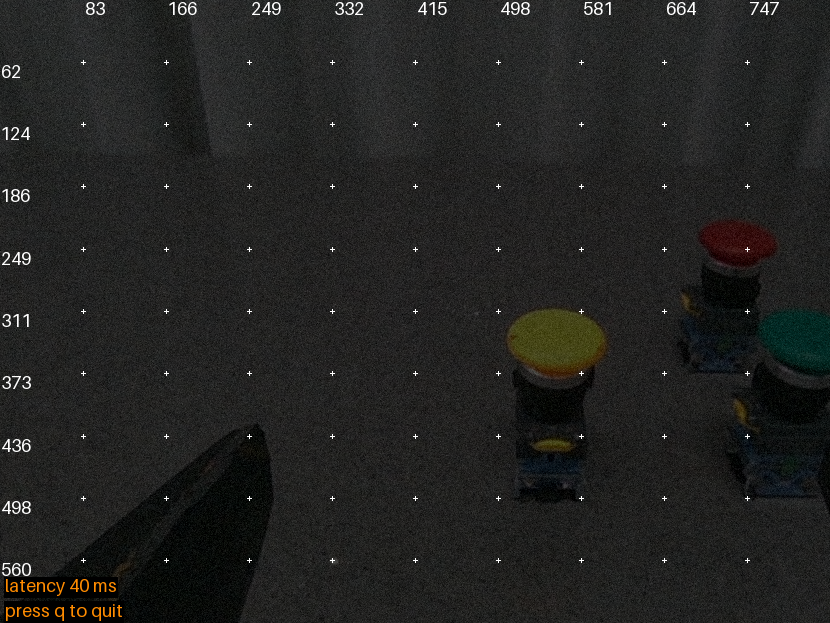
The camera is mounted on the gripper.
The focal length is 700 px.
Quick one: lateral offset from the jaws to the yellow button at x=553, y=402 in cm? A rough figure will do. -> right by 2 cm
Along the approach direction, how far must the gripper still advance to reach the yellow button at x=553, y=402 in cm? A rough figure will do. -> 13 cm
